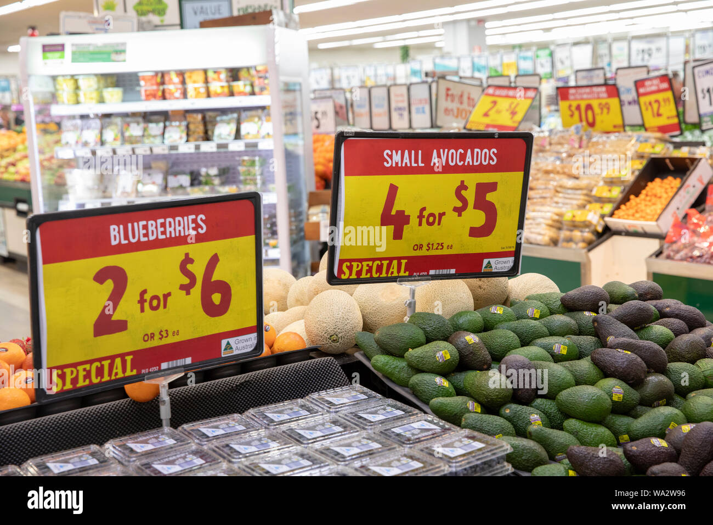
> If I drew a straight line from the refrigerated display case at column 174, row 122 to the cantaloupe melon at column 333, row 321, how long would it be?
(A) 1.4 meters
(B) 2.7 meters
B
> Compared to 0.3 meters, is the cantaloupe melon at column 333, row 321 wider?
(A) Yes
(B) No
B
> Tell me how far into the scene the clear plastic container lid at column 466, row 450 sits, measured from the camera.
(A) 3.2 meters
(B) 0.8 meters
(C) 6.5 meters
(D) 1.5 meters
D
